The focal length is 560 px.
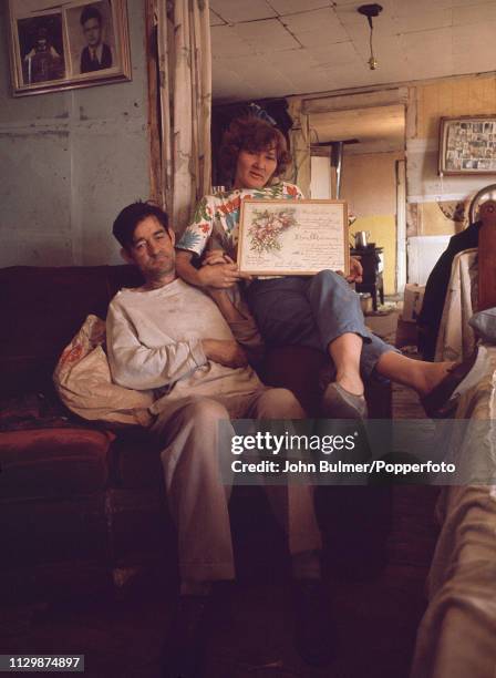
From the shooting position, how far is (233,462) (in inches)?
60.9

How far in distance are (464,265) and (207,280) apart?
1086mm

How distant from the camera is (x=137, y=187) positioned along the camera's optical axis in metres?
2.67

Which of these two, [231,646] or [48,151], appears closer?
[231,646]

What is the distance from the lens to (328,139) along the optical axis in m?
10.0

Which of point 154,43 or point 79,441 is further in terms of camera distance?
point 154,43

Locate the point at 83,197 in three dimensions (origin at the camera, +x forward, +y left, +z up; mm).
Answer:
(2744, 801, 687)

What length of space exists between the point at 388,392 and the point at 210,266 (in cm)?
78

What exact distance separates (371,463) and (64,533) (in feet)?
2.94

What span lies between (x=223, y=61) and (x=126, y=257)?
422 cm

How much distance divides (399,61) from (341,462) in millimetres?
5280

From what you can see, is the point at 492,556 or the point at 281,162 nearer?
the point at 492,556

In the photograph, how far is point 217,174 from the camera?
2721 millimetres

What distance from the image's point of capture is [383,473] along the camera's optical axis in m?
1.64

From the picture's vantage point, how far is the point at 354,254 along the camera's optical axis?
8.12 m

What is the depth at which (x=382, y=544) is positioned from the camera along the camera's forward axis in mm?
1680

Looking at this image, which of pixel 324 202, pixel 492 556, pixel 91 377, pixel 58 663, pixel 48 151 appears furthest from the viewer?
pixel 48 151

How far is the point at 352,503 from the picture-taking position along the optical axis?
1.61 m

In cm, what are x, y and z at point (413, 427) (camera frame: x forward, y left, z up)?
(296, -87, -46)

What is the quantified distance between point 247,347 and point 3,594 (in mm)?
1086

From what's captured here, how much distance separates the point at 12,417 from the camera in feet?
6.07

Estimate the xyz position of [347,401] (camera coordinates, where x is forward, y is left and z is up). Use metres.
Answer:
(1.58, -0.28, -0.18)

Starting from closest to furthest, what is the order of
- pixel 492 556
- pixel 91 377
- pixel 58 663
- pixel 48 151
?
1. pixel 492 556
2. pixel 58 663
3. pixel 91 377
4. pixel 48 151
